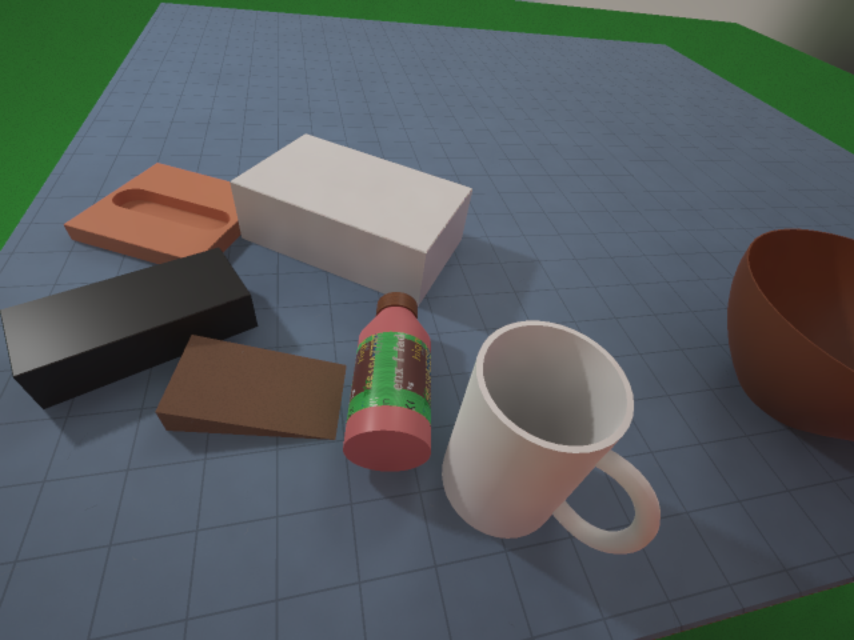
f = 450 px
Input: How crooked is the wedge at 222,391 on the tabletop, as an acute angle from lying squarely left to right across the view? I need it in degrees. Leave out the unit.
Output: 0
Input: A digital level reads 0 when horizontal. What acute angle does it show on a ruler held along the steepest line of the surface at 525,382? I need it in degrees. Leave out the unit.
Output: 90
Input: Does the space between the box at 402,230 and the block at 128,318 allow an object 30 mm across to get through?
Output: yes
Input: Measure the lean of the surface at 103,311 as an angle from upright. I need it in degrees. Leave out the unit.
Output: 90
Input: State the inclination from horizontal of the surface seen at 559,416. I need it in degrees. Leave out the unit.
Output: 90
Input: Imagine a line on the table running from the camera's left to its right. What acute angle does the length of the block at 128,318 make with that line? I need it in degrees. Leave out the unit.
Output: 37
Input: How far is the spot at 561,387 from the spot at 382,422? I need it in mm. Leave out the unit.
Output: 100
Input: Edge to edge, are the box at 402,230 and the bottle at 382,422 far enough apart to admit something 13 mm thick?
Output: yes
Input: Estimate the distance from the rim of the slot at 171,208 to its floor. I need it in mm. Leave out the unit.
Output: 12
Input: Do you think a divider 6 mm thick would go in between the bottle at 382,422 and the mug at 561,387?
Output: yes
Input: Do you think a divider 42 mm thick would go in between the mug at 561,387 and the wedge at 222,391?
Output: yes
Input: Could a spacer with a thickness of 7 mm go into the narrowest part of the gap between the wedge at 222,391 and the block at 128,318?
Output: no
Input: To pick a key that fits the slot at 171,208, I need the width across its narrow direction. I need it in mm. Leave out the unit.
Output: 31
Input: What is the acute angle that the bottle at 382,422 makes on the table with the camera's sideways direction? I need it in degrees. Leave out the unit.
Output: 90
